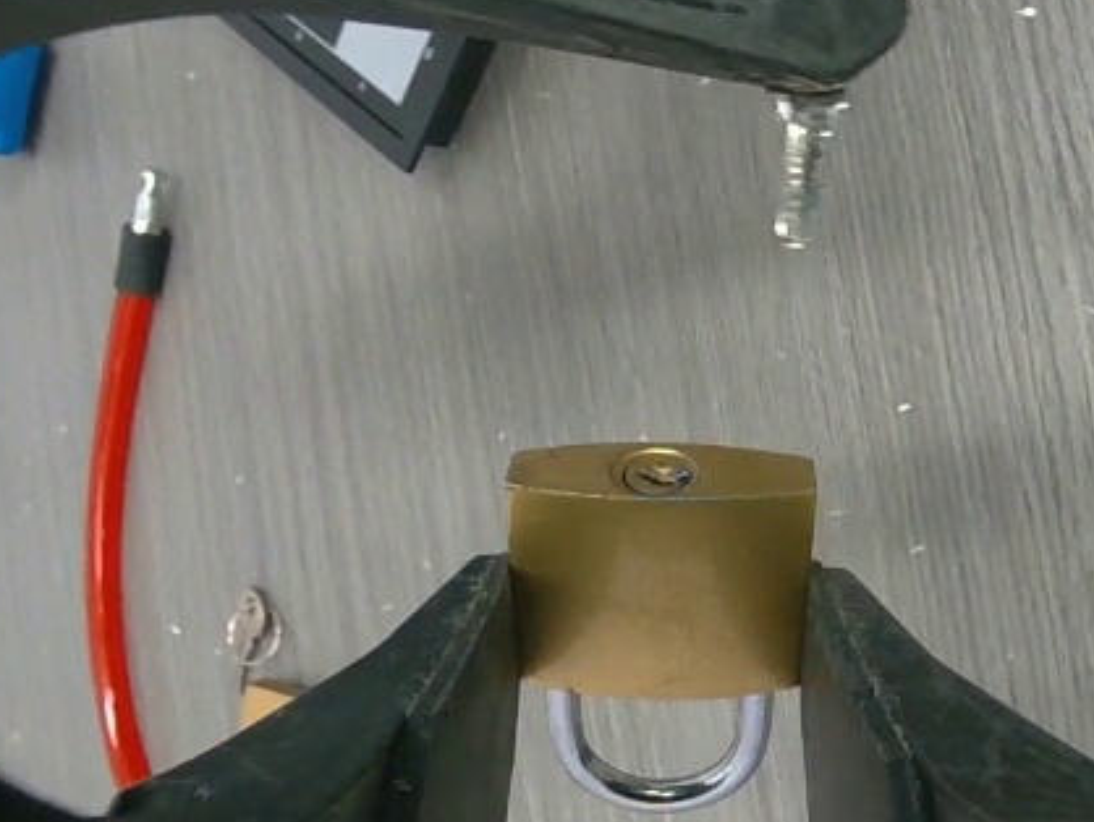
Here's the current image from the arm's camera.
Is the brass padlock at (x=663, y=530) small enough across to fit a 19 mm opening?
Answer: No.
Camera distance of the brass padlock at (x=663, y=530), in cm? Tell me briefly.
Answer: In camera coordinates, the brass padlock at (x=663, y=530) has a depth of 13.1 cm.
